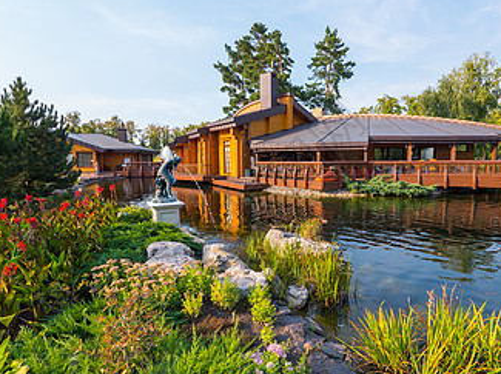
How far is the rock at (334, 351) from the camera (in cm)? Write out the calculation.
Opposite edges: (319, 346), (345, 353)
Actual size ~ 35.7 cm
Apparent size = sqrt((345 - 319)**2 + (353 - 346)**2) = 27 px
Focal length ~ 320 px
Depth = focal length * actual size / apparent size = 320 * 35.7 / 27 = 423.1 cm
